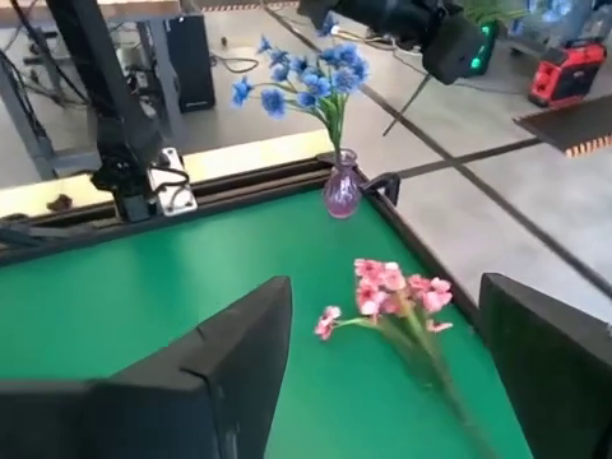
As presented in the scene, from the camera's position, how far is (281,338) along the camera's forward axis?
0.097 meters

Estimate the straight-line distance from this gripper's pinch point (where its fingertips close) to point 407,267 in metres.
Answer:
0.518

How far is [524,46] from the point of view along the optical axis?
2.914 meters

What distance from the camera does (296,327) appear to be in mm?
535

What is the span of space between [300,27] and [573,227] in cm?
295.4

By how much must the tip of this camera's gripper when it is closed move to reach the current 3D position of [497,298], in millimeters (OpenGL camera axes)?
(23, 2, 19)

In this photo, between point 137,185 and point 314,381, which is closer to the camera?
point 314,381

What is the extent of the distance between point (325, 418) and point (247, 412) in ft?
1.360

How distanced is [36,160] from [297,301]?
5.679 ft

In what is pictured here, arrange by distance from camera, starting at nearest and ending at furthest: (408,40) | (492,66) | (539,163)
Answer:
(408,40), (539,163), (492,66)

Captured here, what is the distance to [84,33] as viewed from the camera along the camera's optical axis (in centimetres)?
49.6

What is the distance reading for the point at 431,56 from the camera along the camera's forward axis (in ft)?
1.434

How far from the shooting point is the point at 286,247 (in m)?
0.638

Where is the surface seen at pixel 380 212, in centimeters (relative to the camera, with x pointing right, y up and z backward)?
(12.7, 2.9, -69.3)

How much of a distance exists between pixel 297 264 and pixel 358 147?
1.870 meters

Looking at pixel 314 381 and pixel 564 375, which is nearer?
pixel 564 375

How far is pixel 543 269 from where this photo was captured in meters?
1.695

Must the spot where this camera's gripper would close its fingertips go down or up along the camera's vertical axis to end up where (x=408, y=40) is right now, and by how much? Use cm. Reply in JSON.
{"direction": "up", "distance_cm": 22.9}

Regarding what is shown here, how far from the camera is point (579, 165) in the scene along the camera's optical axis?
2.274m

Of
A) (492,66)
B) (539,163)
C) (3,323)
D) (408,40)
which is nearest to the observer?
(408,40)

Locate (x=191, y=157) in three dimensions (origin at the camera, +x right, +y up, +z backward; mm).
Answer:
(-213, 136, -799)

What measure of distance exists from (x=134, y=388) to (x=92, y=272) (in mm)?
630

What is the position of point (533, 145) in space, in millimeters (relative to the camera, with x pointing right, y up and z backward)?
(1397, 513, -2418)

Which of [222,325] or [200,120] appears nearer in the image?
[222,325]

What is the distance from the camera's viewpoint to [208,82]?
8.393 feet

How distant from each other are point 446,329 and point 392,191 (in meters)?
0.282

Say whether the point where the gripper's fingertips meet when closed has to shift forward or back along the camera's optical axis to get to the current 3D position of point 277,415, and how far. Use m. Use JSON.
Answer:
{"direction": "forward", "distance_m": 0.346}
